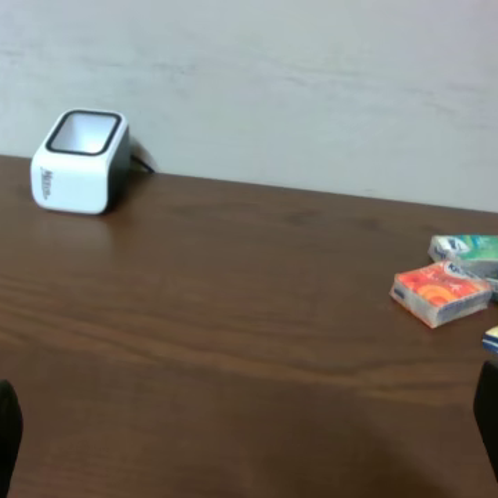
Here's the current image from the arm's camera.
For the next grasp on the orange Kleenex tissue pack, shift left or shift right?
Right
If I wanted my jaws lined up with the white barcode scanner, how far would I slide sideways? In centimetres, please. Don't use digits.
Seventeen centimetres left
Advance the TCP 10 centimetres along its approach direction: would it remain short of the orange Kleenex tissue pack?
Yes
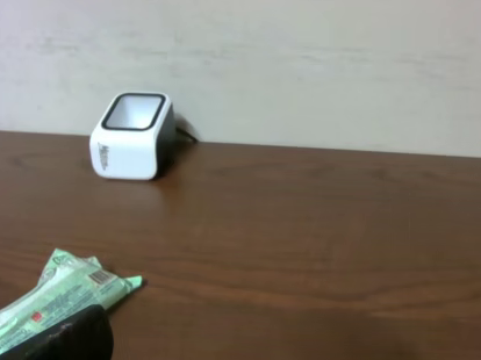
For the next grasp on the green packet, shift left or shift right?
Left
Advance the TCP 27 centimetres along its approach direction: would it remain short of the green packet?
No
